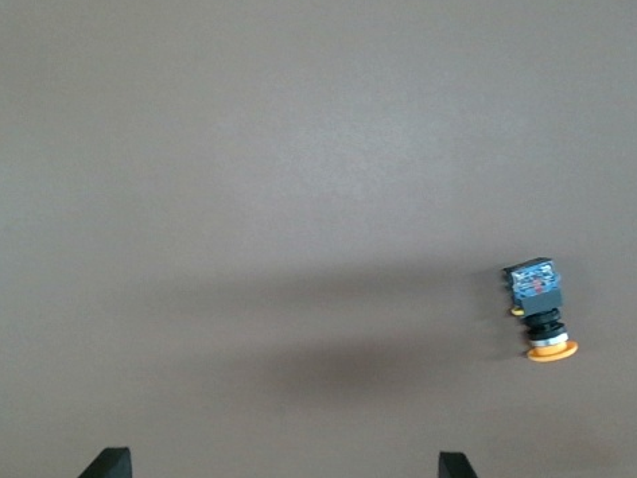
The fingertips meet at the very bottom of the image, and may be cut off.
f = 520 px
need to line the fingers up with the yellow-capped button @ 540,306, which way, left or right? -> right
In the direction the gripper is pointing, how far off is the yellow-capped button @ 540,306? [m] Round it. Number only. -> 0.25
